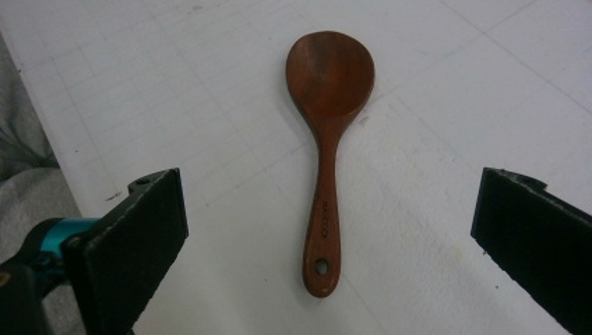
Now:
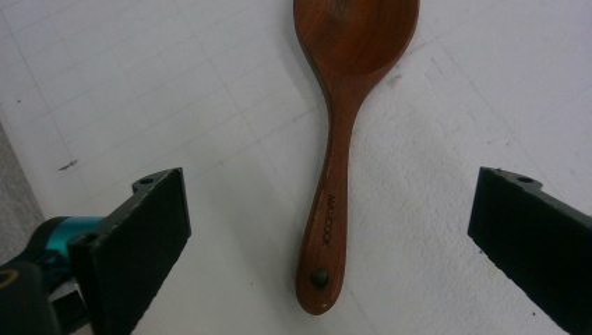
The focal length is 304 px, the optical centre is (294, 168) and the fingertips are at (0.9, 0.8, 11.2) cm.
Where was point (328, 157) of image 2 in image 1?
[320, 175]
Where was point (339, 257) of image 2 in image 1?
[336, 248]
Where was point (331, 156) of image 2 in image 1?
[322, 174]
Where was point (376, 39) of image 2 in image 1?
[347, 92]
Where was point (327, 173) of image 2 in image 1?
[320, 187]
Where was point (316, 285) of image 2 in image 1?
[319, 271]
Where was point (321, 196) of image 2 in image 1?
[317, 204]
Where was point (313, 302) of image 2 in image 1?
[318, 286]
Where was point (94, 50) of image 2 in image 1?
[136, 112]
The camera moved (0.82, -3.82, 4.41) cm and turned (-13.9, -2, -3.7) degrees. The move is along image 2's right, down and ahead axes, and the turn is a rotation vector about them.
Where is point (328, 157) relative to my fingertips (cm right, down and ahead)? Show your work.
Match in image 1: (320, 175)
Lens distortion: small
Without the rotation = (320, 175) rotated by (13.9, 2, 3.7) degrees = (333, 102)
Parallax in y = 102 - 157 = -55 px
Pixels from centre = 102 - 168 = -66 px
Depth = (focal length · move down - pixels from centre · move ahead) / parallax = (304 · (-3.82) - (-66) · 4.41) / (-55) = (-1161.28 - (-291.06)) / (-55) = -870.22 / (-55) = 15.8 cm
Right of the camera = (x - centre x) · depth / focal length = (328 - 294) · 15.8 / 304 = 1.8 cm
Down from the camera = (y - centre y) · depth / focal length = (157 - 168) · 15.8 / 304 = -0.6 cm
From the fingertips = (right, down, depth) - fingertips = (1.8, -0.6, 15.8) - (0.9, 0.8, 11.2) = (0.9, -1.4, 4.6) cm
Between the fingers? no
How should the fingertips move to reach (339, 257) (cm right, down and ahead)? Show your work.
Match in image 1: (336, 248)
Lens distortion: small
Without the rotation = (336, 248) rotated by (13.9, 2, 3.7) degrees = (343, 176)
Parallax in y = 176 - 257 = -81 px
Pixels from centre = 176 - 168 = 8 px
Depth = (focal length · move down - pixels from centre · move ahead) / parallax = (304 · (-3.82) - 8 · 4.41) / (-81) = (-1161.28 - 35.28) / (-81) = -1196.56 / (-81) = 14.8 cm
Right of the camera = (x - centre x) · depth / focal length = (339 - 294) · 14.8 / 304 = 2.2 cm
Down from the camera = (y - centre y) · depth / focal length = (257 - 168) · 14.8 / 304 = 4.3 cm
From the fingertips = (right, down, depth) - fingertips = (2.2, 4.3, 14.8) - (0.9, 0.8, 11.2) = (1.3, 3.5, 3.6) cm
Between the fingers? no
